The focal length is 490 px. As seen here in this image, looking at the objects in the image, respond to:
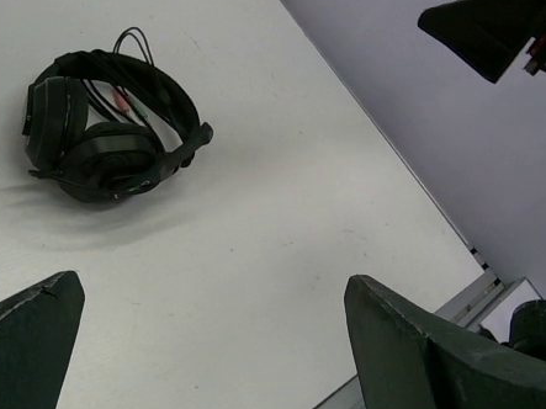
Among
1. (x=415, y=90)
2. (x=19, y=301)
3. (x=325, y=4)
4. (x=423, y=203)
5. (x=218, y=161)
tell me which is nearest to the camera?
(x=19, y=301)

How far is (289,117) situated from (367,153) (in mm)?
147

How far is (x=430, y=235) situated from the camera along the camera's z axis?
737 mm

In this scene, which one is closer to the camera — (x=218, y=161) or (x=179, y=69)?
(x=218, y=161)

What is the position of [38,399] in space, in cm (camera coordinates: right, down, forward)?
(-5.7, 4.7, 11.0)

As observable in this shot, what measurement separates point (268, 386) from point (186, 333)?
0.089 meters

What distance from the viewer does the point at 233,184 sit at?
21.96 inches

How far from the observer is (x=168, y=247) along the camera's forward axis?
0.456m

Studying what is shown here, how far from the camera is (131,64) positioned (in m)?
0.512

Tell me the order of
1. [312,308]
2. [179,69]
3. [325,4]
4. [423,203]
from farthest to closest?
[325,4], [423,203], [179,69], [312,308]

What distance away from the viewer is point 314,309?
0.518 m

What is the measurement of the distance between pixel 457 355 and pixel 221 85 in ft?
1.995

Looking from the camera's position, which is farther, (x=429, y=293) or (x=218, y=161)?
(x=429, y=293)

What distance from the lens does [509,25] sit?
1.185 ft

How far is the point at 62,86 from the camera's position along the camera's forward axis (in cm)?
39.2

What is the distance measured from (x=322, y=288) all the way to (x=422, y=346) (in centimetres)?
45.7

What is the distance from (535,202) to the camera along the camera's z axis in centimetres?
76.9

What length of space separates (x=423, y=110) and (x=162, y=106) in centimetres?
49.8

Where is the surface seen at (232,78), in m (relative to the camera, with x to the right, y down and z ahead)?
(-0.057, -0.175, 0.678)

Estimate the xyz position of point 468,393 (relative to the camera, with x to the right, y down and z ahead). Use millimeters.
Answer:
(29, 28, 73)

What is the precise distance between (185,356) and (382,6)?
27.83 inches

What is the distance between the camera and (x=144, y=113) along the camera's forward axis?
1.768 ft
